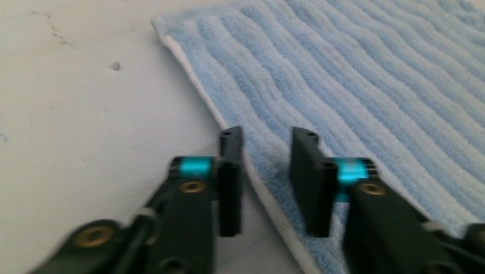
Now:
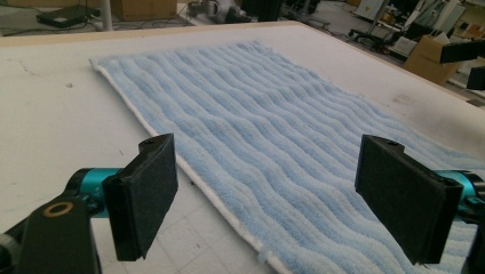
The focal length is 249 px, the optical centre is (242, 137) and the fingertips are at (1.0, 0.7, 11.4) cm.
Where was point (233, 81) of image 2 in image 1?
[391, 63]
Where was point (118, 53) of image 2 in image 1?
[195, 4]
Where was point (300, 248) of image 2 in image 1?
out of view
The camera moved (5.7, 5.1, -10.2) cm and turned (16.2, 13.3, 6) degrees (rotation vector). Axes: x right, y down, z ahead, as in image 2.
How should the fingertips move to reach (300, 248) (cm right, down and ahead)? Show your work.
In image 1: out of view, so can't triangulate
Estimated depth ≈ 15.2 cm
Right of the camera = (x - centre x) × depth / focal length = (300 - 242) × 15.2 / 249 = 3.5 cm
Down from the camera = (y - centre y) × depth / focal length = (248 - 137) × 15.2 / 249 = 6.8 cm
From the fingertips = (right, down, depth) - fingertips = (3.5, 6.8, 15.2) - (1.0, 0.7, 11.4) = (2.5, 6.1, 3.8) cm
Would the fingertips close on that exact spot? no
